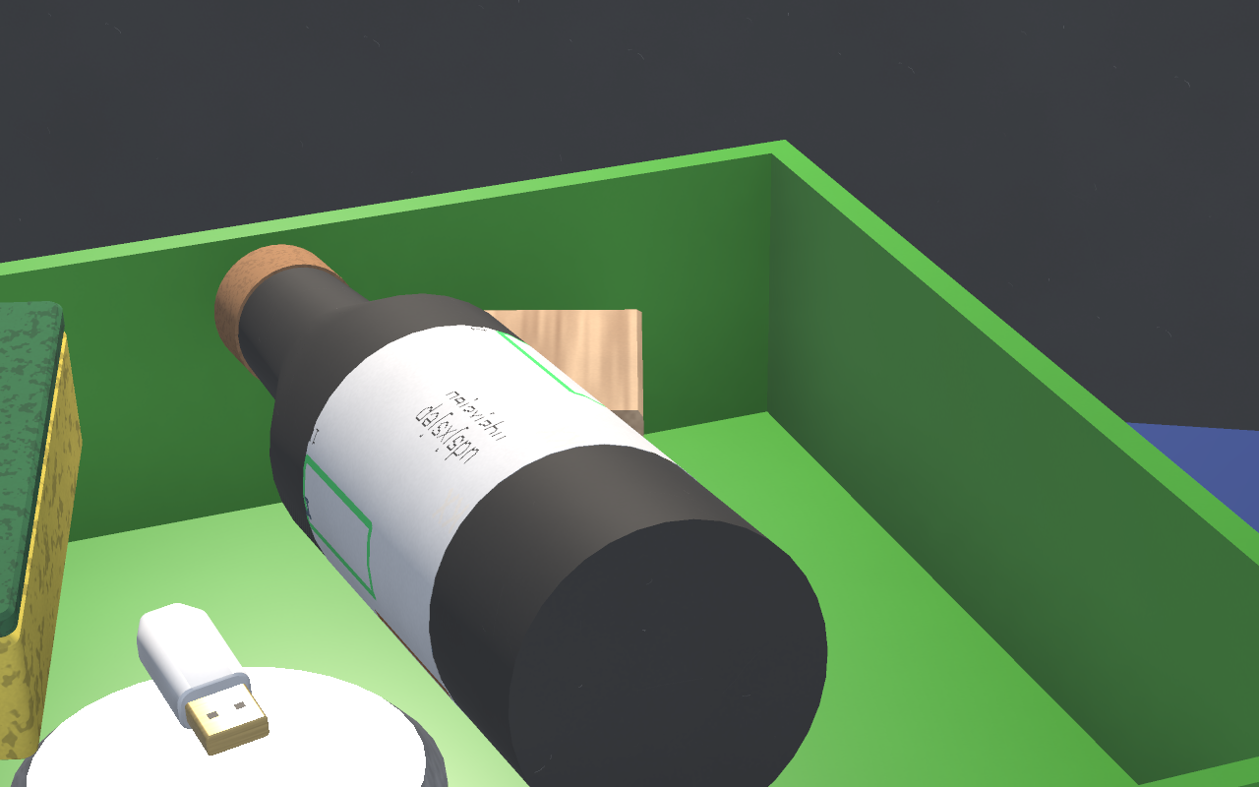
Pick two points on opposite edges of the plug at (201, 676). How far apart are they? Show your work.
True size ≈ 1.6 cm
Opposite edges: (166, 700), (234, 656)
Apparent size = sqrt((234 - 166)^2 + (700 - 656)^2) = 81 px
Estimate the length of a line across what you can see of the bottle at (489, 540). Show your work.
True size ≈ 5.8 cm
Opposite edges: (404, 645), (601, 403)
Apparent size = sqrt((601 - 404)^2 + (645 - 403)^2) = 312 px
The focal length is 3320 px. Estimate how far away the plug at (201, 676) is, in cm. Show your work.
Depth = focal length * true size / apparent size = 3320 * 1.6 / 81 = 65.6 cm
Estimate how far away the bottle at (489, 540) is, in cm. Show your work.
Depth = focal length * true size / apparent size = 3320 * 5.8 / 312 = 61.7 cm
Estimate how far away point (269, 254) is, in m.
0.762
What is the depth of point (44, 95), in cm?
113.1
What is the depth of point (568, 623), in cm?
56.0
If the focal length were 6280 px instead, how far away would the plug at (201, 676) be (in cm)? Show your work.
Depth = focal length * true size / apparent size = 6280 * 1.6 / 81 = 124.0 cm
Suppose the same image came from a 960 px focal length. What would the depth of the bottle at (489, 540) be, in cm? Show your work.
Depth = focal length * true size / apparent size = 960 * 5.8 / 312 = 17.8 cm
